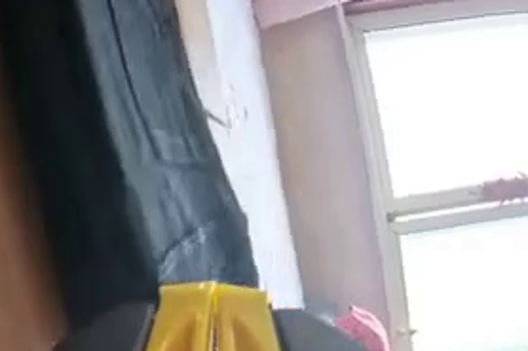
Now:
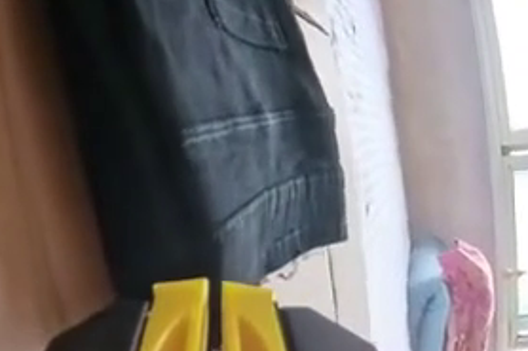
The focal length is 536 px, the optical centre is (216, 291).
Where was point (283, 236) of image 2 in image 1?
hidden
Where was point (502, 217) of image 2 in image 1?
[391, 280]
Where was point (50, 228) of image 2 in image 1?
[30, 324]
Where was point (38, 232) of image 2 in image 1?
[22, 328]
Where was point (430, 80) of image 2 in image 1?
[316, 156]
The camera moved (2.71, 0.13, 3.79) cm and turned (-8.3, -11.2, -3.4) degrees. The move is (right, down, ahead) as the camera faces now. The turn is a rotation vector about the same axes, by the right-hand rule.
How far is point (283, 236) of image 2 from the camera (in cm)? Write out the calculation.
Match in image 1: hidden, so can't triangulate
Depth ≈ 30.0 cm
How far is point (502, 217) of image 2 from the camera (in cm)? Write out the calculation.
Match in image 1: (391, 280)
Lens distortion: too large to triangulate
Depth ≈ 213.1 cm
